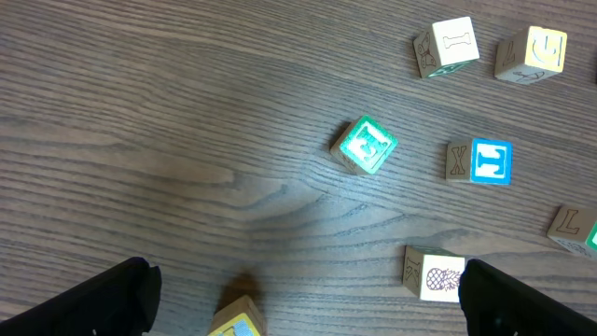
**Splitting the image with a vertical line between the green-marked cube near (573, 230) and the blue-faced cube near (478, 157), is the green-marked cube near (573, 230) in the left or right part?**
Right

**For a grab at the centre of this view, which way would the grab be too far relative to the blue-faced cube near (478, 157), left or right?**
Left

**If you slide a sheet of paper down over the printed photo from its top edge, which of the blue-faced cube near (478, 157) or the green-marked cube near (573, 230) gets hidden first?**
The blue-faced cube

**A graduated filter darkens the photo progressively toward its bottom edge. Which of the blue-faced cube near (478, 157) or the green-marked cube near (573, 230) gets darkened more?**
The green-marked cube

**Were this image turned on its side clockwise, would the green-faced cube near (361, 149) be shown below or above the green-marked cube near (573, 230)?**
Above

